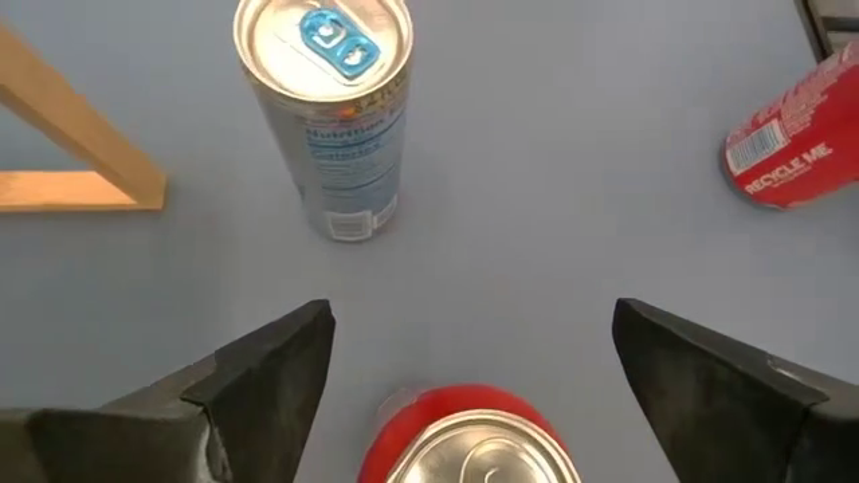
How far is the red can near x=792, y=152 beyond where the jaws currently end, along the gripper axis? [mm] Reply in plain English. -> The fingertips would draw even with the red can near x=792, y=152 after a forward move of 151 millimetres.
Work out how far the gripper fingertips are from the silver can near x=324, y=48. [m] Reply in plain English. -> The straight-line distance between the gripper tips and the silver can near x=324, y=48 is 0.092 metres.
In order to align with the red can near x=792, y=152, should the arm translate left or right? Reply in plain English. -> To center on the red can near x=792, y=152, the arm must translate right.
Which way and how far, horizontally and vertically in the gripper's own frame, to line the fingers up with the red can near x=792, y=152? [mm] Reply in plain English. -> To center the red can near x=792, y=152 on the tool axis, the gripper moves 193 millimetres right and 22 millimetres up.
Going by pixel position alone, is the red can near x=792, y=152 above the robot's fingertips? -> Yes.
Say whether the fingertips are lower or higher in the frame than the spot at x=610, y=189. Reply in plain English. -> In the frame, the fingertips appear lower than the spot at x=610, y=189.
